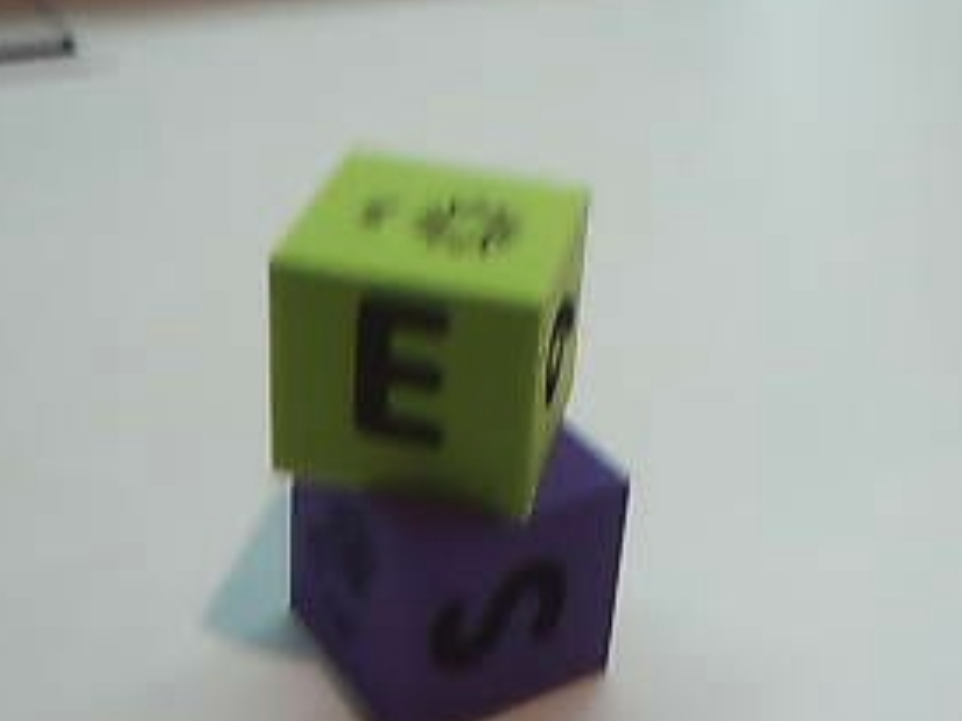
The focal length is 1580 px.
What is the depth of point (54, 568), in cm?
35.6
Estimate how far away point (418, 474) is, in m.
0.300
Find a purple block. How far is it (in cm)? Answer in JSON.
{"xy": [460, 593], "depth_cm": 29.9}
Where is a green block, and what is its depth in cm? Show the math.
Location: (425, 334)
Endpoints: (394, 491), (446, 166)
Size in the image = √((446 − 394)² + (491 − 166)²) = 329 px
Real size ≈ 6.5 cm
Distance from the camera = focal length × real size ÷ size in the image = 1580 × 6.5 ÷ 329 = 31.2 cm
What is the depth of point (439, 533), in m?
0.296
